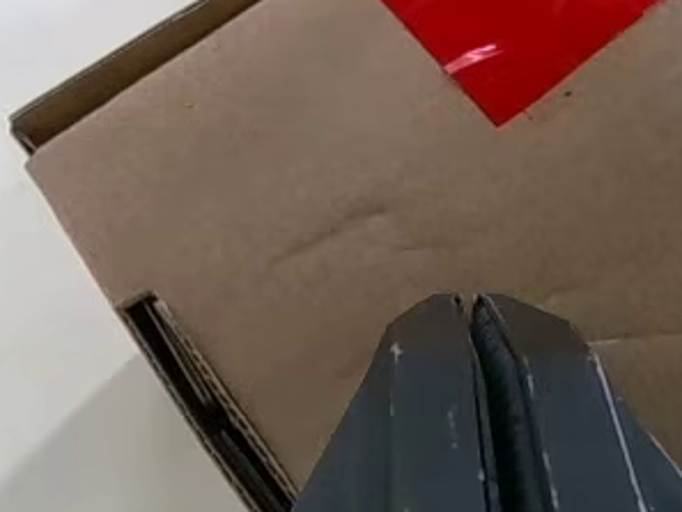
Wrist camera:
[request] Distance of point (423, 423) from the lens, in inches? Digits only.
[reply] 3
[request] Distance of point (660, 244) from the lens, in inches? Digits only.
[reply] 4
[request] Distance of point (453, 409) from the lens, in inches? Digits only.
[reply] 3
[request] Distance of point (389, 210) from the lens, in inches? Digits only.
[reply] 4
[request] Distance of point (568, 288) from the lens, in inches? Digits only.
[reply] 4
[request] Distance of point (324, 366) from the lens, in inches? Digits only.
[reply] 4
